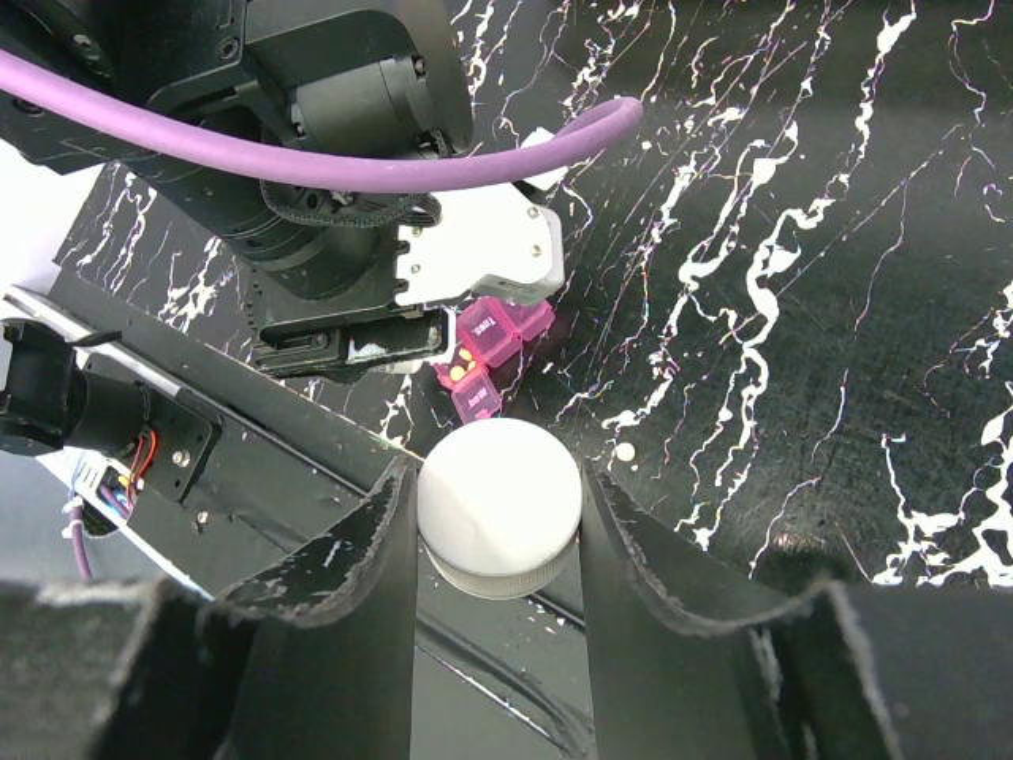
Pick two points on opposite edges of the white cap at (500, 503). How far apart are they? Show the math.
Physical size ≈ 4.0 cm
Opposite edges: (500, 418), (500, 599)
Size in pixels = 599 - 418 = 181 px
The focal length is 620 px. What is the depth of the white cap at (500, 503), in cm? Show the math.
Distance from the camera = focal length * physical size / size in pixels = 620 * 4.0 / 181 = 13.7 cm
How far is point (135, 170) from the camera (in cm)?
19.8
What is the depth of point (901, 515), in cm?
30.5
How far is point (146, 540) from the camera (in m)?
0.502
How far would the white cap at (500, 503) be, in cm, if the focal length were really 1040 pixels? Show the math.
Distance from the camera = focal length * physical size / size in pixels = 1040 * 4.0 / 181 = 23.0 cm
